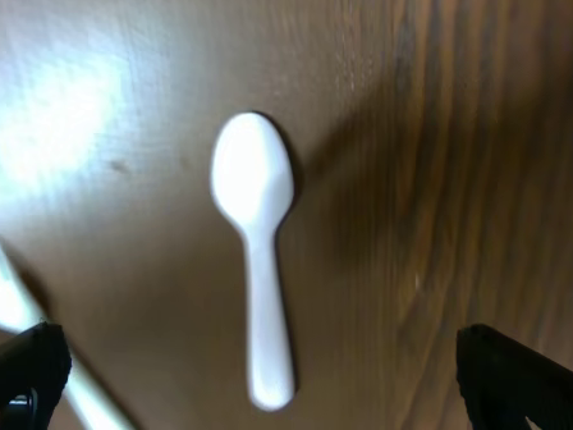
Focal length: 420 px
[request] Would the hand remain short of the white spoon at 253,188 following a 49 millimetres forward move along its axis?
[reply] yes
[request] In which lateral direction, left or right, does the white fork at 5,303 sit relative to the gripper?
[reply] left
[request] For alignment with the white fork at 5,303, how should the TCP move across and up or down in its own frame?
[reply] 5.3 inches left / 3.0 inches down
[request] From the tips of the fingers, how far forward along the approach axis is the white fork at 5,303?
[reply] 4.1 inches
